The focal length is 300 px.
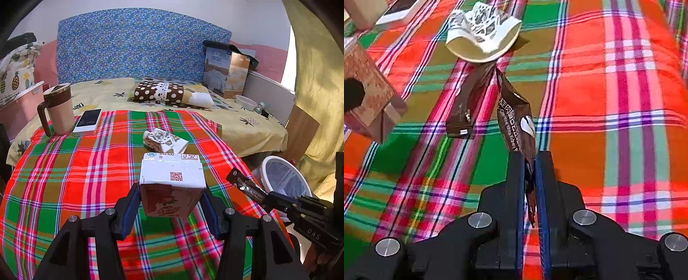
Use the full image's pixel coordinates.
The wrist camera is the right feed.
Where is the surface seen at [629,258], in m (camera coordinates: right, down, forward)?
(0.028, 0.031, 0.066)

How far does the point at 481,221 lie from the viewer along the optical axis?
8.4 centimetres

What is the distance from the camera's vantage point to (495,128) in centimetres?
23.8

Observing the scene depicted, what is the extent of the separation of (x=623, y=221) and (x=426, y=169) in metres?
0.153

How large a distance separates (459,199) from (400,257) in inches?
5.54

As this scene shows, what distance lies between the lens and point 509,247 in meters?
0.079

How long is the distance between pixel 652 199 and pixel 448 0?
40.3cm

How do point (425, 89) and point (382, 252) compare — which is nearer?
point (382, 252)

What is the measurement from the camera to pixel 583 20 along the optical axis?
0.942 feet

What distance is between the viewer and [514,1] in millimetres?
348

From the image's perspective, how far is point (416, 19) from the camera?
0.409 meters

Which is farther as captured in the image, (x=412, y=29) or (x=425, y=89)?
(x=412, y=29)

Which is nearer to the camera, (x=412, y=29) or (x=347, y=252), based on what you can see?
(x=347, y=252)

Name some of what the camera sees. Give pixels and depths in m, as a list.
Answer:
- brown snack wrapper [515,118]: 0.153 m
- crushed paper cup [483,33]: 0.310 m

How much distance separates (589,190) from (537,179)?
0.089 m

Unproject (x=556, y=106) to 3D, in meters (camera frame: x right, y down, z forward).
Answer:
(0.032, -0.026, 0.231)

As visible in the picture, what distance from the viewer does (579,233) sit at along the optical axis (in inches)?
3.11

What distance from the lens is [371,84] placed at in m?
0.180
